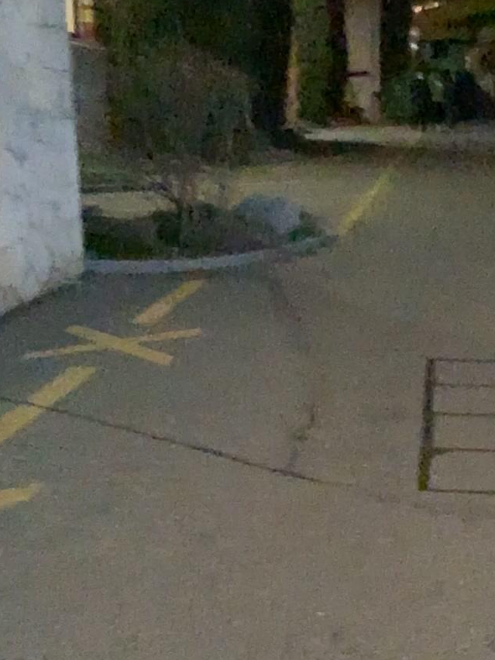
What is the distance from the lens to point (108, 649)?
3095 mm

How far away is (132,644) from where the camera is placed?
10.3ft

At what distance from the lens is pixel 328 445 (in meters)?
4.78

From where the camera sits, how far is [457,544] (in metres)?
3.78

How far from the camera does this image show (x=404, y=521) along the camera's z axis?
3.98m
